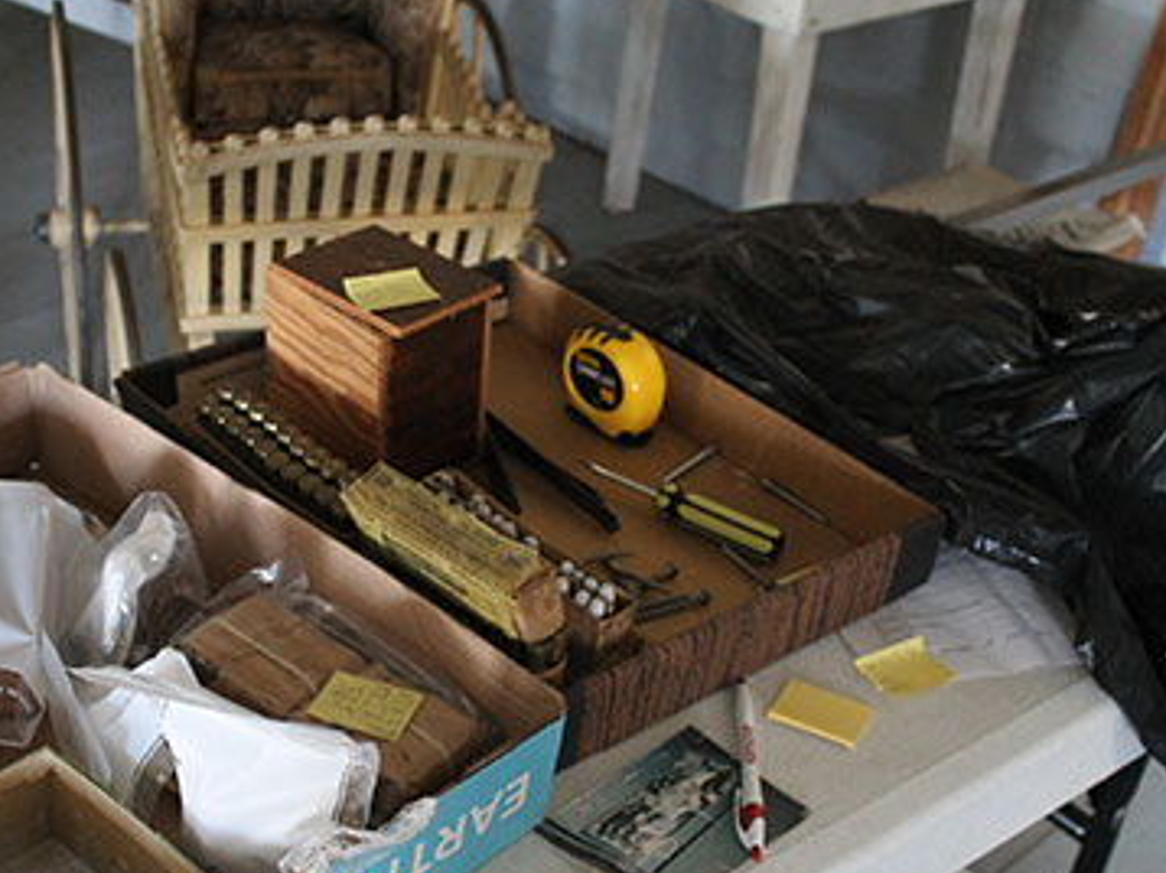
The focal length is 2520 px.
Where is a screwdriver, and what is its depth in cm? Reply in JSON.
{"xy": [708, 516], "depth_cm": 160.7}
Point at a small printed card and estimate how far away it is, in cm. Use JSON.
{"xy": [666, 822], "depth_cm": 141.7}
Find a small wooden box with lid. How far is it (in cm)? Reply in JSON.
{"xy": [382, 350], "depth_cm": 156.4}
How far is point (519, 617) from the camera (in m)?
1.38
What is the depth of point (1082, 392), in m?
1.65
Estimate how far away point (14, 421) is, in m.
1.59
